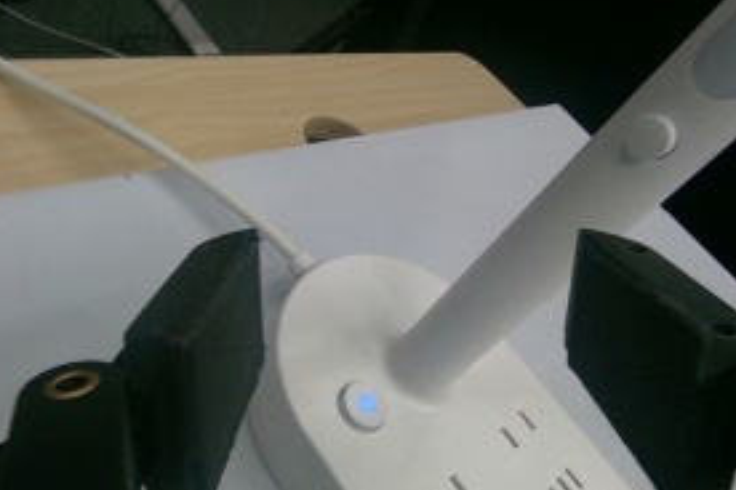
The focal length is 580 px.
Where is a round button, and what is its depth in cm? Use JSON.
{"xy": [364, 411], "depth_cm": 17.4}
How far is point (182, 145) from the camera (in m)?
0.29
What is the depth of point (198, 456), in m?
0.07
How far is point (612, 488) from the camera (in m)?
0.20
